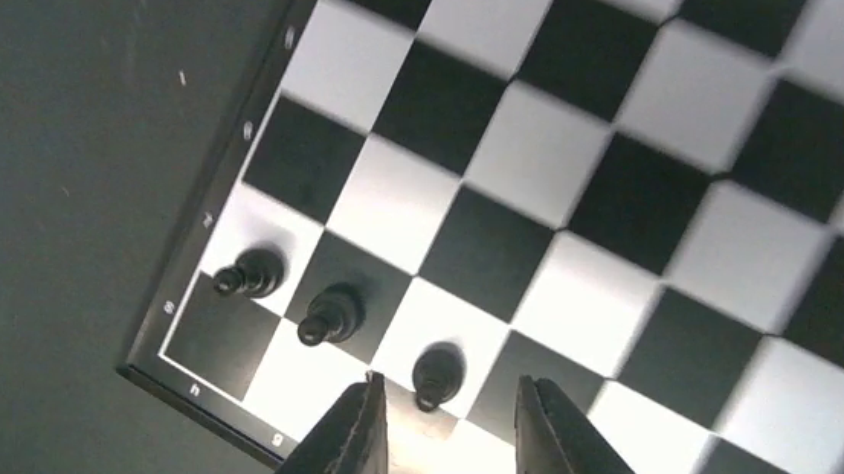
> Fingertips to the black pawn at pixel (437, 371), what's the distance? A rough figure will do.
The black pawn at pixel (437, 371) lies roughly 0.07 meters from the fingertips.
